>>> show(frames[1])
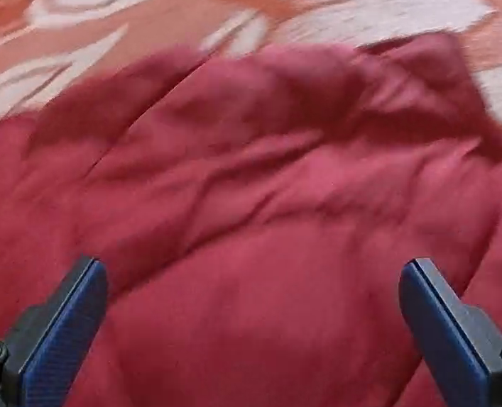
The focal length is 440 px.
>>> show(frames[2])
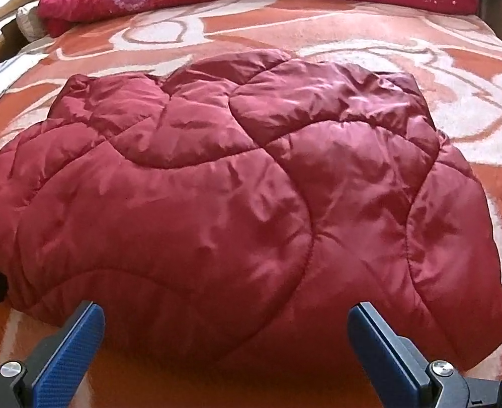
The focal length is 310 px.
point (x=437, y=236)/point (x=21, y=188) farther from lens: point (x=21, y=188)
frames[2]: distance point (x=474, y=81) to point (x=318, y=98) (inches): 19
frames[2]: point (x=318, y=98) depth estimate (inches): 9
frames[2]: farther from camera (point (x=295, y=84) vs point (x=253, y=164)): point (x=295, y=84)
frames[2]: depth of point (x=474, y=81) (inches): 18
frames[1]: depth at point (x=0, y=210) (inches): 8
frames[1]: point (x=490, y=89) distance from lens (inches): 11
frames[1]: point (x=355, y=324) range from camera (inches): 5
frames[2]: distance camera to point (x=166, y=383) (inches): 7
